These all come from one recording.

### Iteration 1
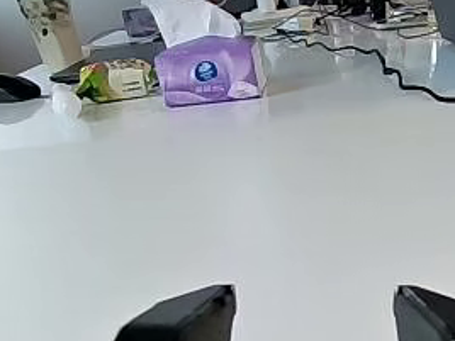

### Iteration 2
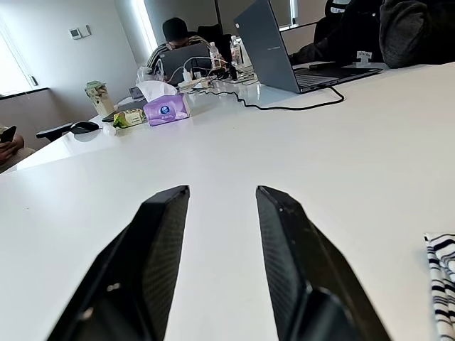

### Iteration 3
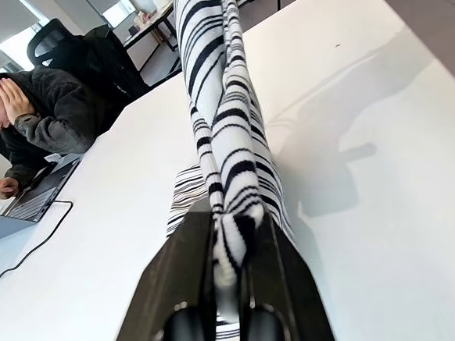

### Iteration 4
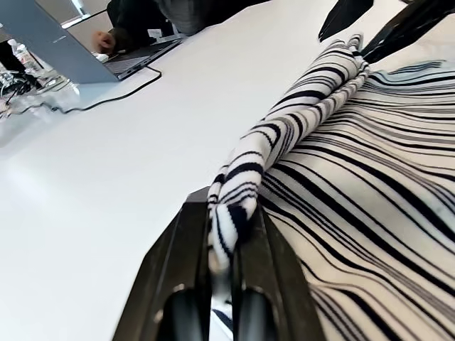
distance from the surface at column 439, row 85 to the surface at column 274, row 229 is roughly 218 mm
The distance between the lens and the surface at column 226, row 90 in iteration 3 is 91 mm.
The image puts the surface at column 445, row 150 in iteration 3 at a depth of 191 mm.
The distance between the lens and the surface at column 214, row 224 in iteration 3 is 68 mm.
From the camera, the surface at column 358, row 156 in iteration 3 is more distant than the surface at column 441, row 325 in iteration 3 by 109 mm.
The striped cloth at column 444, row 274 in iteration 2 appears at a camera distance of 133 mm.
